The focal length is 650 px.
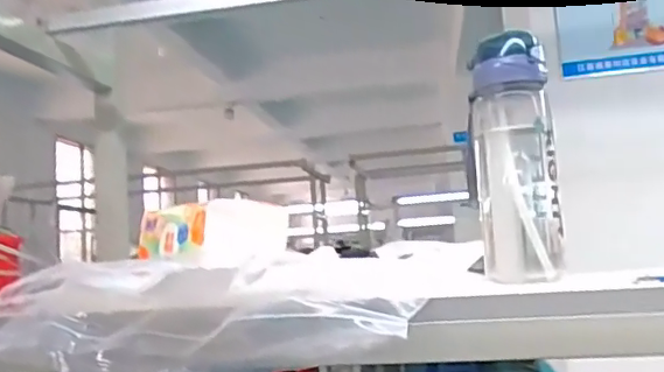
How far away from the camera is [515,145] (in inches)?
23.95

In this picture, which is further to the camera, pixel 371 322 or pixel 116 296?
pixel 116 296

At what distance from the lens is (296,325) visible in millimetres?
439

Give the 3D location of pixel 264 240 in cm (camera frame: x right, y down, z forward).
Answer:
(-6.2, 5.0, 59.4)

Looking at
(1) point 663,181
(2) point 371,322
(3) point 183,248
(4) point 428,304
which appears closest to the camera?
(2) point 371,322

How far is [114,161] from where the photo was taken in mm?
926

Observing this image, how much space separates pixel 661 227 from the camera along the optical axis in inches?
74.25

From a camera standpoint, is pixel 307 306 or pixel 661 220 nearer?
pixel 307 306

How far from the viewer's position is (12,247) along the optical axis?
826 millimetres

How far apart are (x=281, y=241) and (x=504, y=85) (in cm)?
26.2

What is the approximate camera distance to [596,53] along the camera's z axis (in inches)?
73.15

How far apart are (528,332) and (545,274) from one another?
0.241ft

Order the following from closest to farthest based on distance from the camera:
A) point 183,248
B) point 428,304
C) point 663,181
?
point 428,304 → point 183,248 → point 663,181

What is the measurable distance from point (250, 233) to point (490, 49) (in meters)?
0.290

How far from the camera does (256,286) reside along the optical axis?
1.635 feet

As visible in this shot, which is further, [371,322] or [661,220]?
[661,220]

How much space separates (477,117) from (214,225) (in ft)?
0.905

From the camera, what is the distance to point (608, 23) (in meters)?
1.847

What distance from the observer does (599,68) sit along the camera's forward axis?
73.89 inches

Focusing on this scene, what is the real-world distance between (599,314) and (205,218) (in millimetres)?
333

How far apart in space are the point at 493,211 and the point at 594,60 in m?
1.457

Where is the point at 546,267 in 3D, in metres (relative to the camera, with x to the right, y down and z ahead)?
(0.194, 0.074, 0.588)

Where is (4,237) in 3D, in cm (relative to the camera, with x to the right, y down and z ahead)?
(-41.6, 6.5, 82.7)
